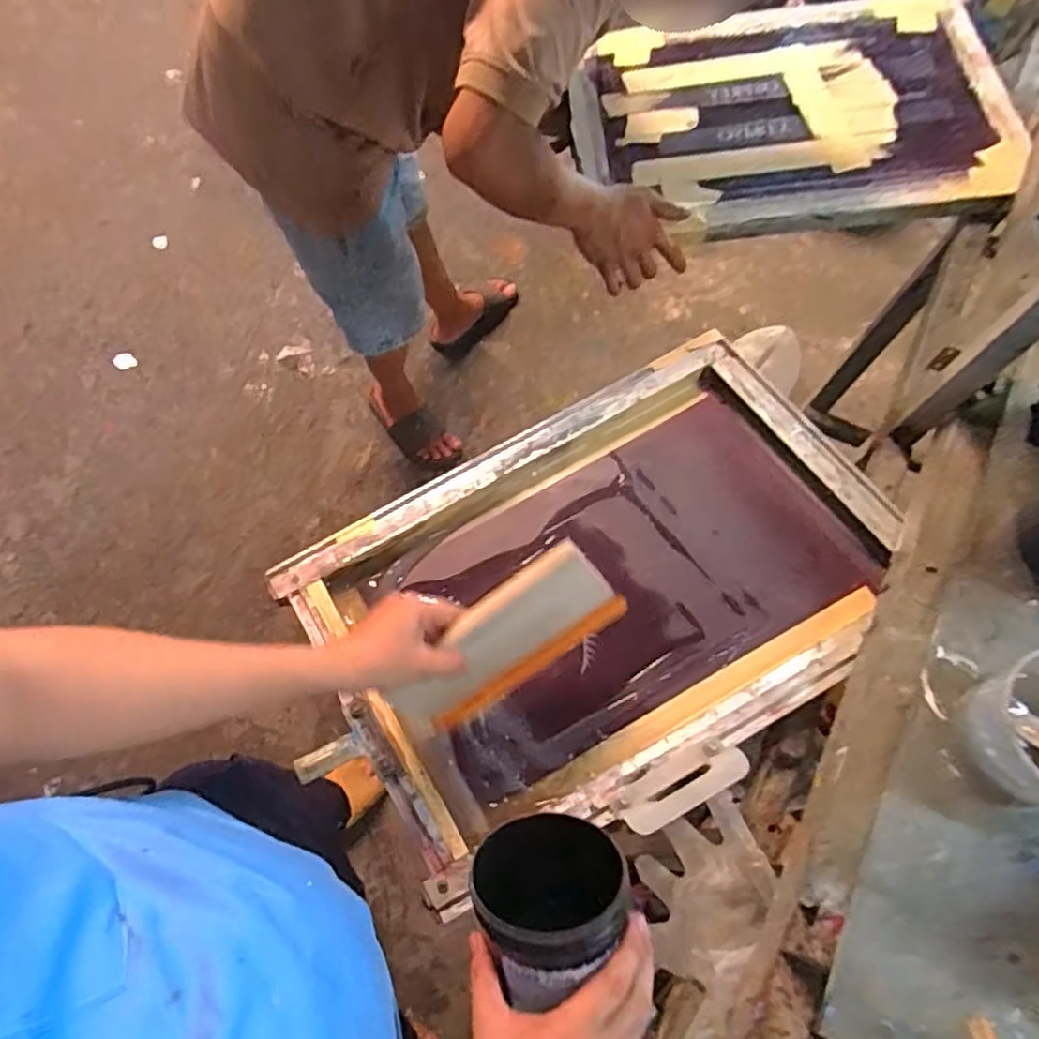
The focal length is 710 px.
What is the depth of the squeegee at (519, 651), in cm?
63.9
